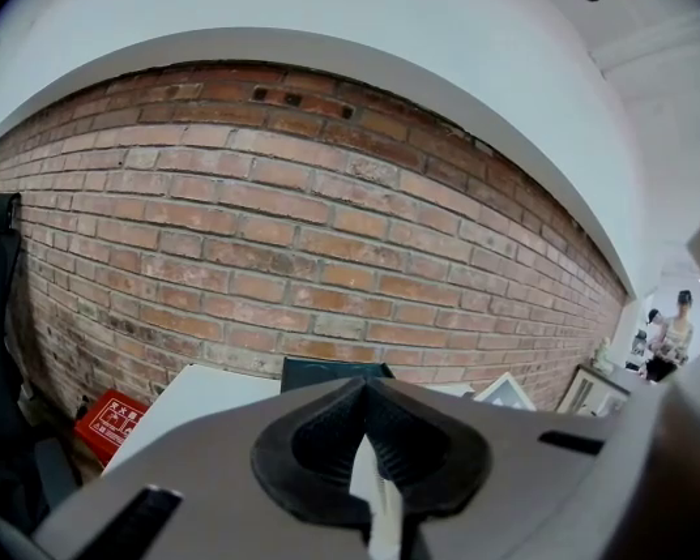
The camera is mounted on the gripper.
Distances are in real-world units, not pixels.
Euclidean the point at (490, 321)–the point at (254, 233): 26.4 inches.
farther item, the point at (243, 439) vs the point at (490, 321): The point at (490, 321).
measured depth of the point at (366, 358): 18.1 inches.
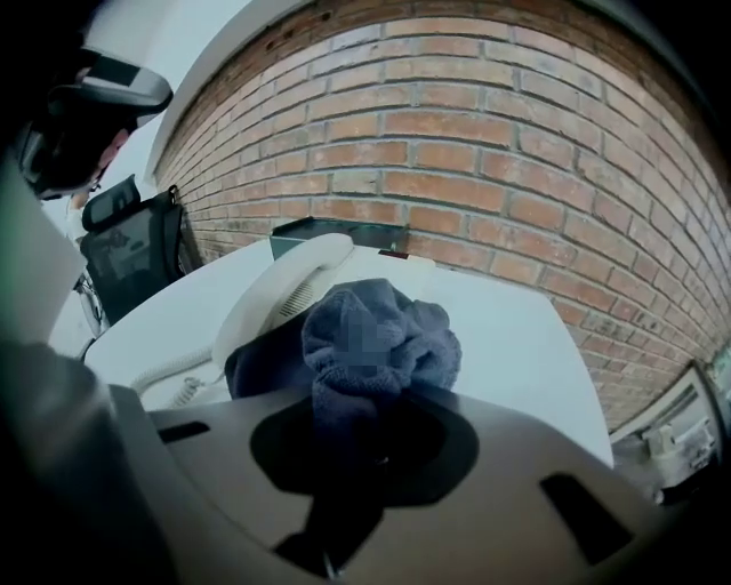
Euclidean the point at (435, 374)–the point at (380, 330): 1.6 inches.
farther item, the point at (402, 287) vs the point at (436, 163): The point at (436, 163).
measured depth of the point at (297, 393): 2.9 inches.
